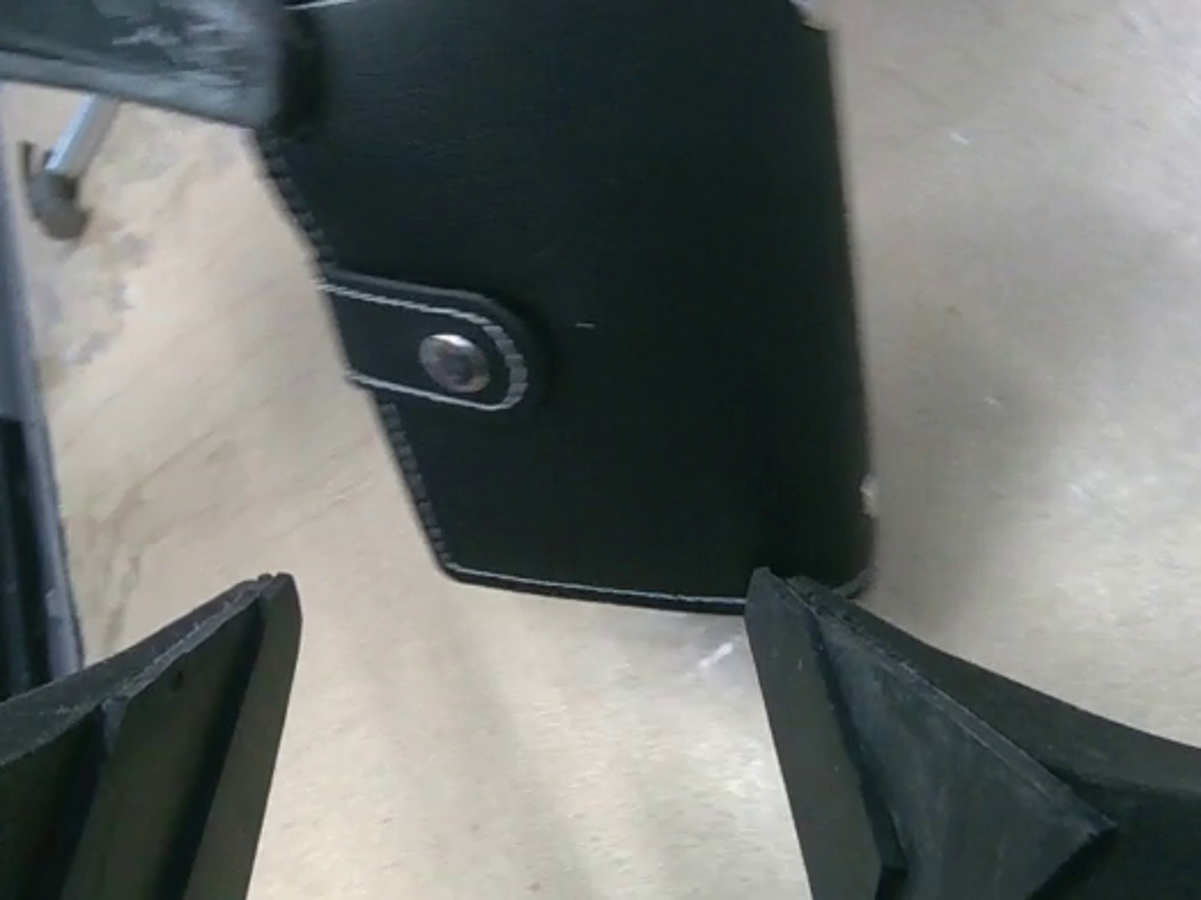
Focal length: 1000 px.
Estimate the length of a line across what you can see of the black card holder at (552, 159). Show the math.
Real size ≈ 7.4 cm
Edges: (325, 279), (845, 226)
Apparent size = √((845 − 325)² + (279 − 226)²) = 523 px
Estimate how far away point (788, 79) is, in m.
0.12
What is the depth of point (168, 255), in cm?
37.5
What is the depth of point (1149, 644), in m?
0.15
